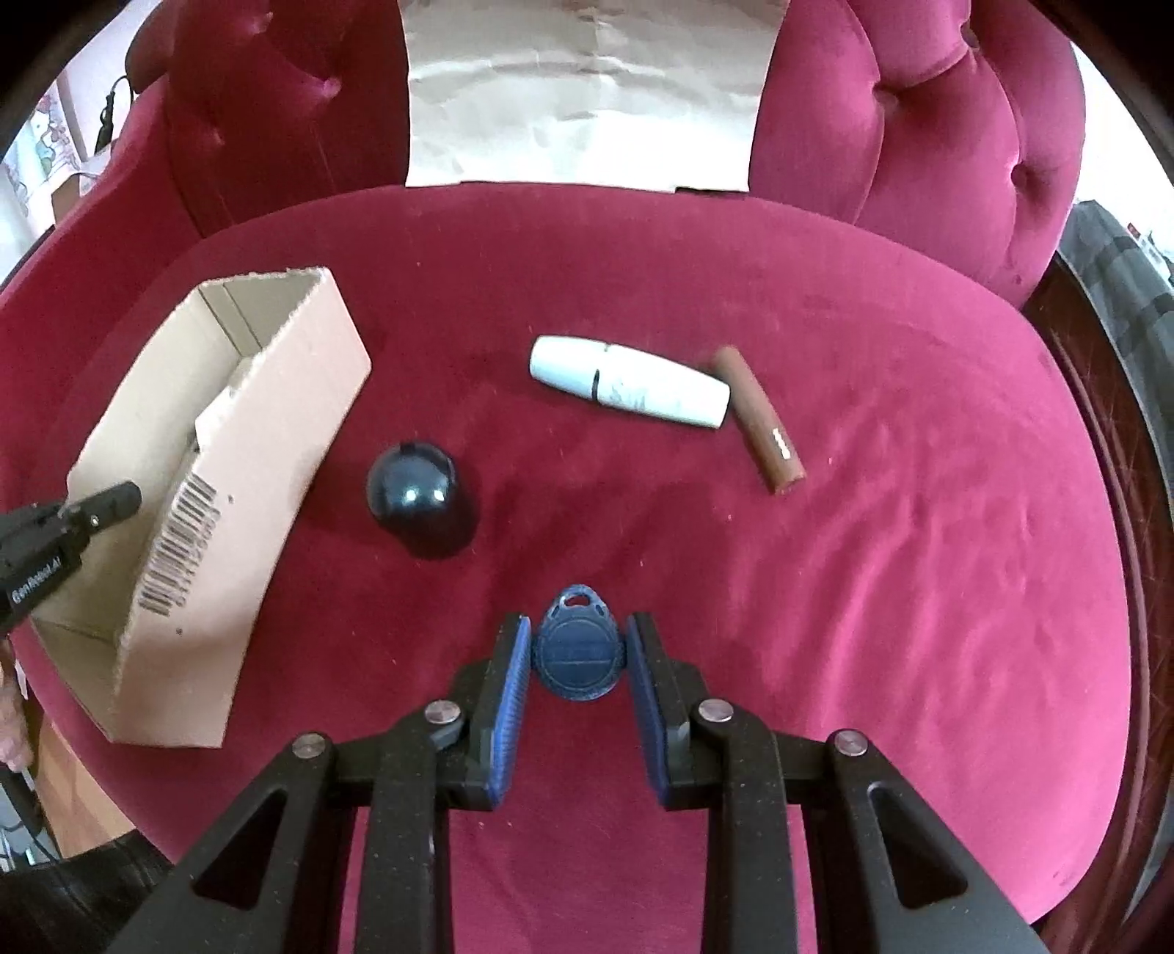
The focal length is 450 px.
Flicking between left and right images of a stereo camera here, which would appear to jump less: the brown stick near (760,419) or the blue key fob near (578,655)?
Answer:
the brown stick
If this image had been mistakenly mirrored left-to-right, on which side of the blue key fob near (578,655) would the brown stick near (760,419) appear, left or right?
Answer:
left
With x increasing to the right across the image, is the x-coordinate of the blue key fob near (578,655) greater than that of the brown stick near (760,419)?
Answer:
no
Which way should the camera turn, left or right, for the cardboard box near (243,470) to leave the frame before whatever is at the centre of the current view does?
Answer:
right
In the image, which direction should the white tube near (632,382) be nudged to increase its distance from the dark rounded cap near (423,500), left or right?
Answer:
right
